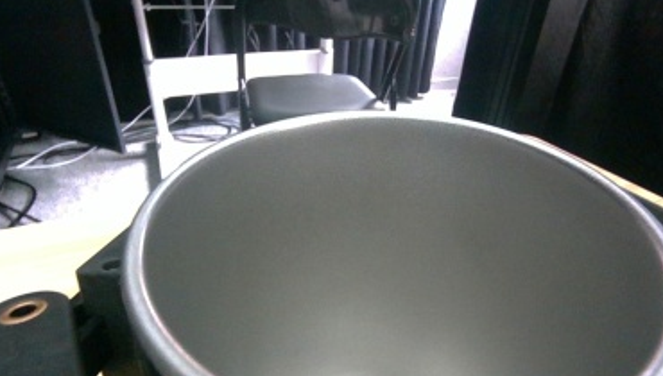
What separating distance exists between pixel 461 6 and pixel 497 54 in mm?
1213

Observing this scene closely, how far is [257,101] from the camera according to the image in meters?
1.06

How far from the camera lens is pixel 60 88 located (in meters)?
1.44

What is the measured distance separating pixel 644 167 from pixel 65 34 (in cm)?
185.3

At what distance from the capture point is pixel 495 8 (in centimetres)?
121.4

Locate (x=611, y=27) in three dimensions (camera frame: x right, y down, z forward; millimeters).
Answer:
(853, -488, 1176)

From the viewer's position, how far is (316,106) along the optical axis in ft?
3.40

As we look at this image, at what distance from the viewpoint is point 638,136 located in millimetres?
1132

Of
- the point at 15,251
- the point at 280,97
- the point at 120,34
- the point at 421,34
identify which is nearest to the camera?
the point at 15,251

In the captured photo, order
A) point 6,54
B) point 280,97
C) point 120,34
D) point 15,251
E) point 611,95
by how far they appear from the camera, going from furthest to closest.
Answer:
point 120,34, point 6,54, point 611,95, point 280,97, point 15,251

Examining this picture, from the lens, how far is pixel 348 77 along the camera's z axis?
1299 mm

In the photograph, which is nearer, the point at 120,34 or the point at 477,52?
the point at 477,52

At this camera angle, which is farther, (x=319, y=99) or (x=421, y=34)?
(x=421, y=34)

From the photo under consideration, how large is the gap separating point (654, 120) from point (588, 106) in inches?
8.20

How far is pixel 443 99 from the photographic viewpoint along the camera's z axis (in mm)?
2443

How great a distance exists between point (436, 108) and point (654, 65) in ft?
4.14

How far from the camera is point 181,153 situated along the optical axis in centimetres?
169.1

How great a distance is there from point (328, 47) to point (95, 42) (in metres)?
0.93

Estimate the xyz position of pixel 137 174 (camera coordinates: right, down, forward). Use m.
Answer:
(-0.786, -0.054, 1.582)

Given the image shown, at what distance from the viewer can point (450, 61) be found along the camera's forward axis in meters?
2.44

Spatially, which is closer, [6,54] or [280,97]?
[280,97]

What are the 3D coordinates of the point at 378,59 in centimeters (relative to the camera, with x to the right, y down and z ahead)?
(26.8, -72.4, 221.4)

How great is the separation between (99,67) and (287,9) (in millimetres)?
773
